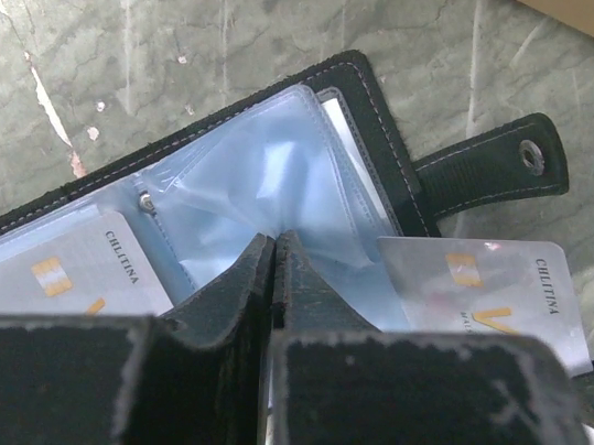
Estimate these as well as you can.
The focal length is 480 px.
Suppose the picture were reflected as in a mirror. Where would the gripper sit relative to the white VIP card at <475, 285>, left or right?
right
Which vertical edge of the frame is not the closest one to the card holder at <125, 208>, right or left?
right
